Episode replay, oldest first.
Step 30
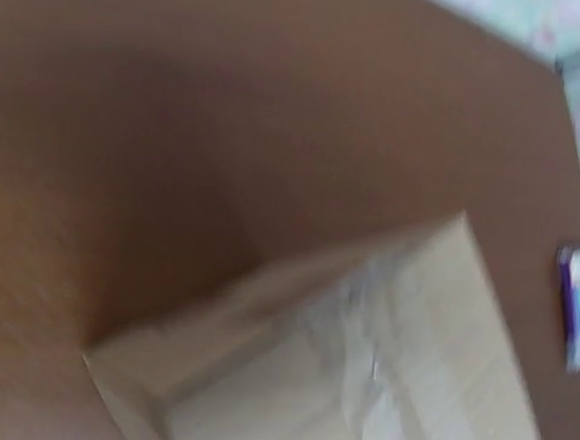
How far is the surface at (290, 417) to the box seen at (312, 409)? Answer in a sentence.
Measured in 3D, the distance from the surface at (290, 417) to the box seen at (312, 409) is 7 mm.
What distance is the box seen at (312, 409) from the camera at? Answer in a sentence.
From the lens, the box seen at (312, 409) is about 137 mm away.
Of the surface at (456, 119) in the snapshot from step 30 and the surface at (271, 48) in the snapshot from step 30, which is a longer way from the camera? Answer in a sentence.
Of the surface at (456, 119) in the snapshot from step 30 and the surface at (271, 48) in the snapshot from step 30, the one sitting further away is the surface at (456, 119) in the snapshot from step 30.
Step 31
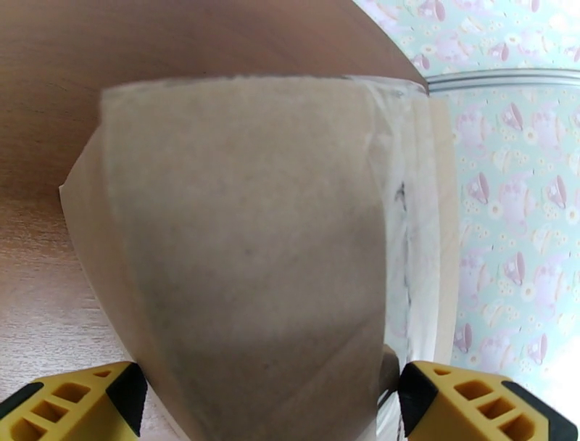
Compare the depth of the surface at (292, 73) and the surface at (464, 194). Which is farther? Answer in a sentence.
Seen from the camera, of the surface at (292, 73) and the surface at (464, 194) the further one is the surface at (464, 194).
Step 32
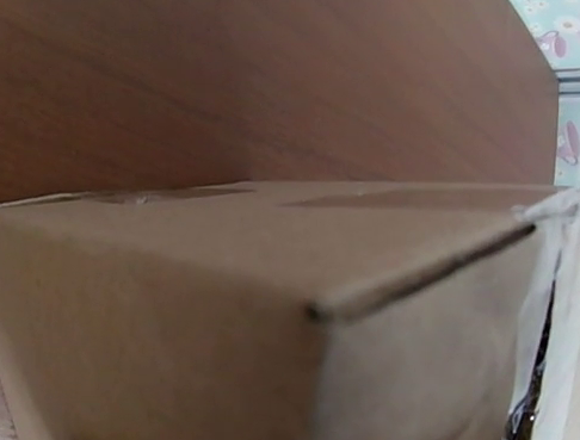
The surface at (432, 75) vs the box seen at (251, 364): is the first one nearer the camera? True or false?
False.
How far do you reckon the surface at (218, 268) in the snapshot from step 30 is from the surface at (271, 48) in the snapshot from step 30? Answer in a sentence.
Taking depth into account, the surface at (218, 268) in the snapshot from step 30 and the surface at (271, 48) in the snapshot from step 30 are 171 mm apart.
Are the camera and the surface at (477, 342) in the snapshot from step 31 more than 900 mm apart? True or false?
False.
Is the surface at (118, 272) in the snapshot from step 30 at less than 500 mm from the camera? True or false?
True.
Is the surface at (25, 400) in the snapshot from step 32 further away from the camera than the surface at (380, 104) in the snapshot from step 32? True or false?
False.
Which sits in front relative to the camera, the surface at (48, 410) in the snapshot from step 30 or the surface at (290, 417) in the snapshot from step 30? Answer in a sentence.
Weighing the surface at (48, 410) in the snapshot from step 30 against the surface at (290, 417) in the snapshot from step 30 for camera distance, the nearer is the surface at (290, 417) in the snapshot from step 30.
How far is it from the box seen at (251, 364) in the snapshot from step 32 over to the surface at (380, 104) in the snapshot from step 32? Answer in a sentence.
Between the box seen at (251, 364) in the snapshot from step 32 and the surface at (380, 104) in the snapshot from step 32, the distance is 275 mm.
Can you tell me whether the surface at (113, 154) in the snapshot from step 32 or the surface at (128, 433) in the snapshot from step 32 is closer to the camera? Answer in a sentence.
Of the surface at (113, 154) in the snapshot from step 32 and the surface at (128, 433) in the snapshot from step 32, the lower depth value goes to the surface at (128, 433) in the snapshot from step 32.
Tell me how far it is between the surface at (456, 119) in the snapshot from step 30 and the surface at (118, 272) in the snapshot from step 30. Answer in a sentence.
The distance of the surface at (456, 119) in the snapshot from step 30 from the surface at (118, 272) in the snapshot from step 30 is about 343 mm.
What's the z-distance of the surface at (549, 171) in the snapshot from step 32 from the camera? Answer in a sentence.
The range from the camera to the surface at (549, 171) in the snapshot from step 32 is 563 mm.
